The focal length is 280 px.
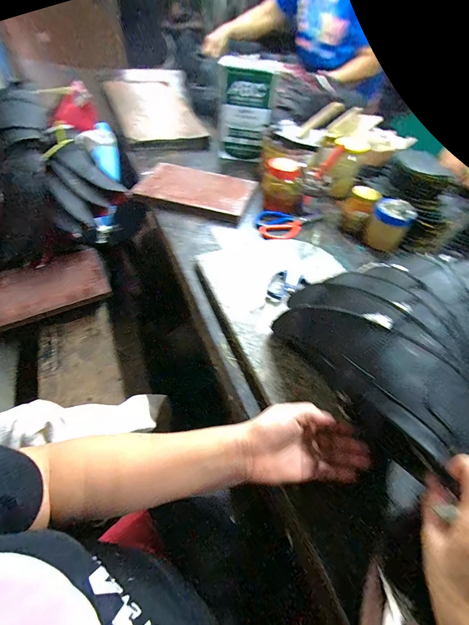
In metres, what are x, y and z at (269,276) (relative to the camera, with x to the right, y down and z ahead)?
(0.066, -0.068, 0.537)

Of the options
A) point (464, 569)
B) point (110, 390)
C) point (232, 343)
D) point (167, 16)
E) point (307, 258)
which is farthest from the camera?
point (167, 16)

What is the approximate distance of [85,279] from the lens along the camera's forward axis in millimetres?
759

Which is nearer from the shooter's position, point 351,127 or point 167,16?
point 351,127

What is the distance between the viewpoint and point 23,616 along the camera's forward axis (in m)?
0.166

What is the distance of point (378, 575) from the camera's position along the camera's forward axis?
25.4cm

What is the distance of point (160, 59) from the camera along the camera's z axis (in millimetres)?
2072

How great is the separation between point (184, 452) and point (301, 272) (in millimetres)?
376

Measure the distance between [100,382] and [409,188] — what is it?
0.857m

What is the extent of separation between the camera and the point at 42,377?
66.6cm

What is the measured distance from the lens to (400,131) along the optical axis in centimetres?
121.4

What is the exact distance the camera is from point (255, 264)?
56.3cm

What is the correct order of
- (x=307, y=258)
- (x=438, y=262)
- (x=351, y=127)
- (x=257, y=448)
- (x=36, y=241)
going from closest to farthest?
1. (x=257, y=448)
2. (x=438, y=262)
3. (x=307, y=258)
4. (x=36, y=241)
5. (x=351, y=127)

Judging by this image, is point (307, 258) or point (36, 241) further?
point (36, 241)

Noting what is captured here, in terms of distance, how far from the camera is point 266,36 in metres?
1.320

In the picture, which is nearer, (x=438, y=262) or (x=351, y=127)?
(x=438, y=262)

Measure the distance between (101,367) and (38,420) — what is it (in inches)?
11.98

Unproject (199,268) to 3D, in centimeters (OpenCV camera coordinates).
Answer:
(-6.7, -8.4, 54.2)

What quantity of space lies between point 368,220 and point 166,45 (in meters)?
2.337

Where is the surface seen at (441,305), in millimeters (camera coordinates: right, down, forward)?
(227, -7, 310)

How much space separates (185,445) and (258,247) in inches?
16.96

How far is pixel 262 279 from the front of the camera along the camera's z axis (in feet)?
1.743

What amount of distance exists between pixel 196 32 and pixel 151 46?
1.333 ft
